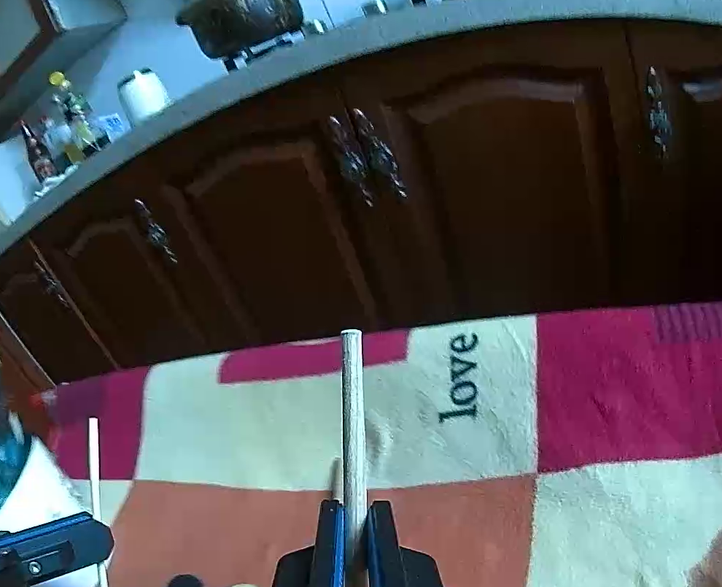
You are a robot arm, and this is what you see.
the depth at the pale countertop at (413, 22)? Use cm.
Roughly 50.2 cm
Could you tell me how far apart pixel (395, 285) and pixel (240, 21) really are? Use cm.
Roughly 57.7 cm
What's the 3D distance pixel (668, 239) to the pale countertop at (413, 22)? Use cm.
Roughly 47.4 cm
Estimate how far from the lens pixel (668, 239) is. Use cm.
Roughly 57.6 cm
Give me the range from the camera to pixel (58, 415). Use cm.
Roughly 46.0 cm
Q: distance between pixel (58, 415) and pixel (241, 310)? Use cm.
Roughly 44.5 cm
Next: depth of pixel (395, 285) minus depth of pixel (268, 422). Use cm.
Roughly 43.6 cm
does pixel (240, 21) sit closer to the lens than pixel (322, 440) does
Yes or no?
No
